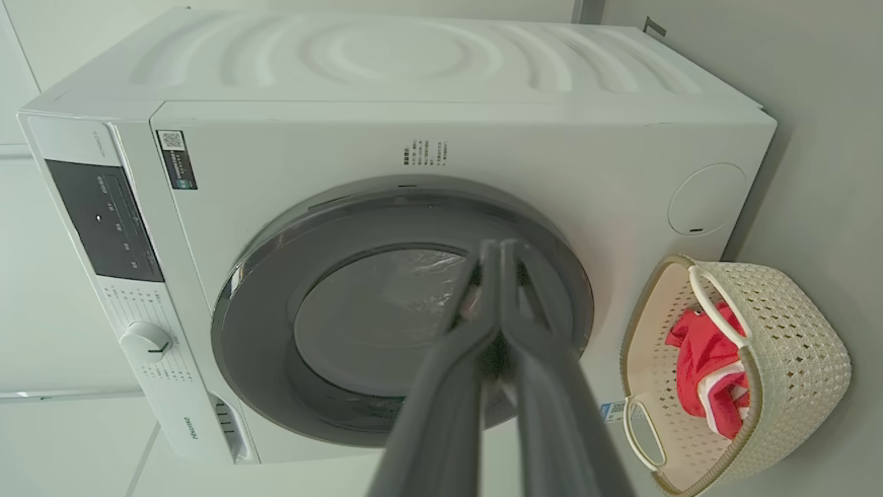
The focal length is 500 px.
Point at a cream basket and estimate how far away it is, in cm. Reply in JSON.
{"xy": [795, 360], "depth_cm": 44.8}
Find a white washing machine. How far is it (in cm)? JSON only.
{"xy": [291, 157], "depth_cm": 45.6}
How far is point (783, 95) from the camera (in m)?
0.59
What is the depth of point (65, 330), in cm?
115.6
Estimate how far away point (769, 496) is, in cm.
58.2
